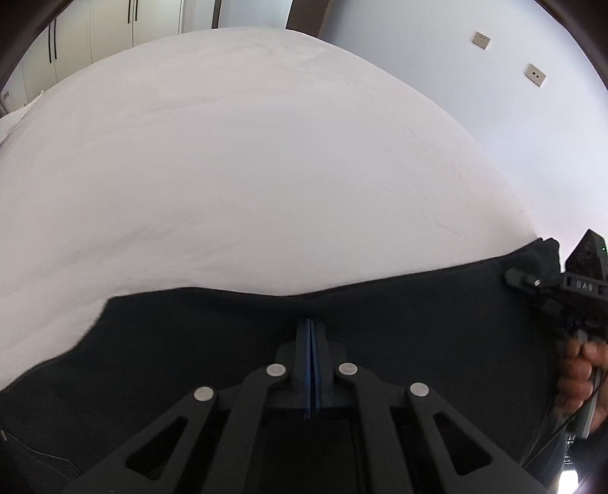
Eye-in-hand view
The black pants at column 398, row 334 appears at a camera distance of 11.3 cm.
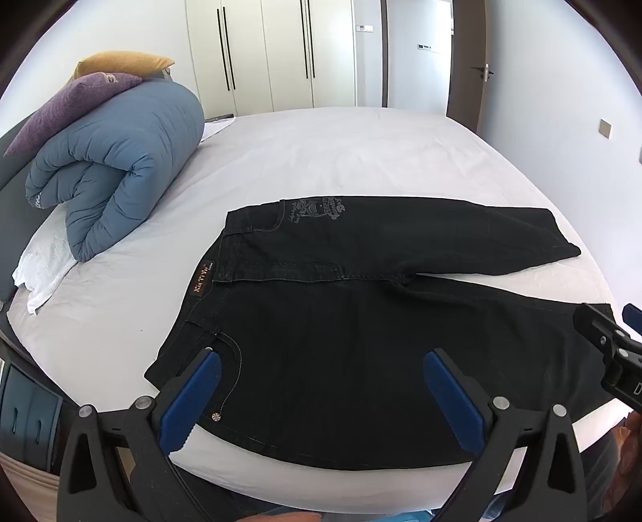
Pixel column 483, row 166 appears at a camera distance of 55.6 cm.
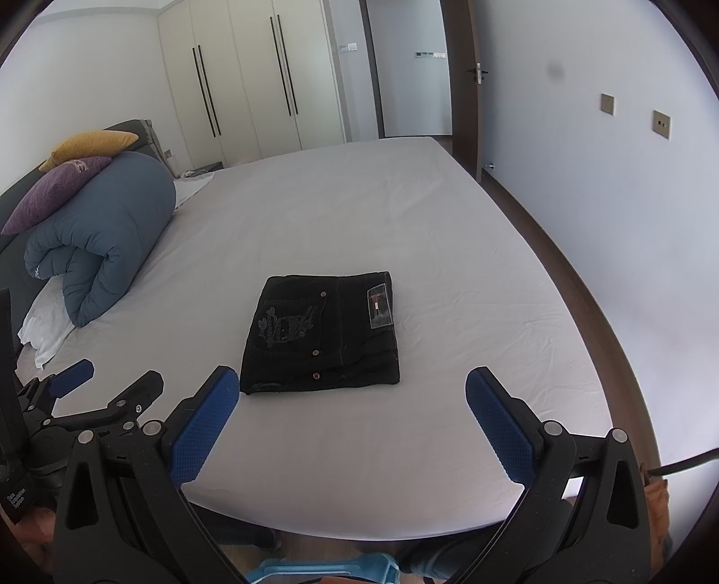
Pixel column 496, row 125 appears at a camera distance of 164.5 cm.
